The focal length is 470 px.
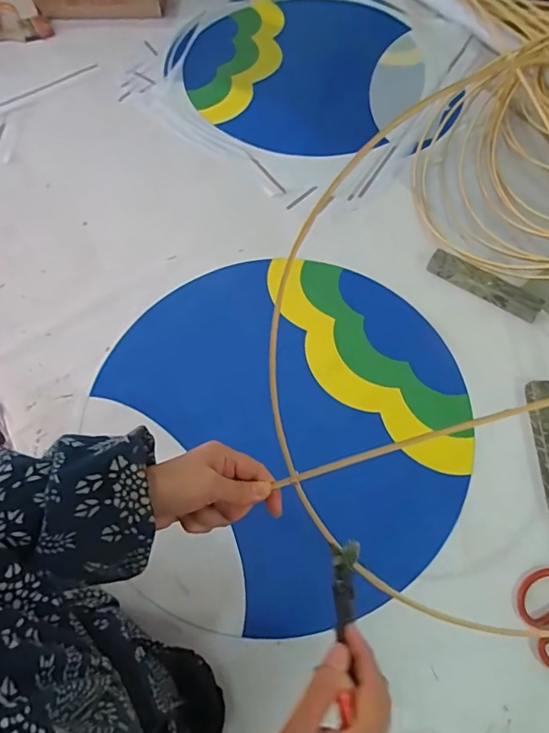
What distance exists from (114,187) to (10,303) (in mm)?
266

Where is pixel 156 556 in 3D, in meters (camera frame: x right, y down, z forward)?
(-0.124, 0.208, 0.546)

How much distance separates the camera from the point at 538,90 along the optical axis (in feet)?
2.604

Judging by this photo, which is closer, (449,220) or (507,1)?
(449,220)

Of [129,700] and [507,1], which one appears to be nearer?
[129,700]

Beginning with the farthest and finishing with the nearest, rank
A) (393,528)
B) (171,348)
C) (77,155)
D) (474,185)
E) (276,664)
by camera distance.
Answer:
(77,155), (474,185), (171,348), (393,528), (276,664)

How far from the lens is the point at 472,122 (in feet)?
2.741

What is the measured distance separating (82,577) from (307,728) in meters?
0.201

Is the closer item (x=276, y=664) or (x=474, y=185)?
(x=276, y=664)

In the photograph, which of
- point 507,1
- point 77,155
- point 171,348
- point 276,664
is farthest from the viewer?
point 507,1

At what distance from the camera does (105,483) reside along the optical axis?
0.368 metres

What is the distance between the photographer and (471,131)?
833mm

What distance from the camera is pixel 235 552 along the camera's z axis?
0.554 meters

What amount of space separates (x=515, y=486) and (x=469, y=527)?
8.1 cm

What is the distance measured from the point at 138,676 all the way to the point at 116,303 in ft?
1.565

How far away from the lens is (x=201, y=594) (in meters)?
0.540

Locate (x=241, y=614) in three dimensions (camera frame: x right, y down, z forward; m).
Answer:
(-0.031, 0.270, 0.530)

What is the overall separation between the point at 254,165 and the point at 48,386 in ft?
1.588

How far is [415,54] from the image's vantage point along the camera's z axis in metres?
0.957

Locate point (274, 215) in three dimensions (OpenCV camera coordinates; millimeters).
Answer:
(7, -248, 778)

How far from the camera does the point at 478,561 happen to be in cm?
53.8

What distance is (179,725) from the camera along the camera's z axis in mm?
442

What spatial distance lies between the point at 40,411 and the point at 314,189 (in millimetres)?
539
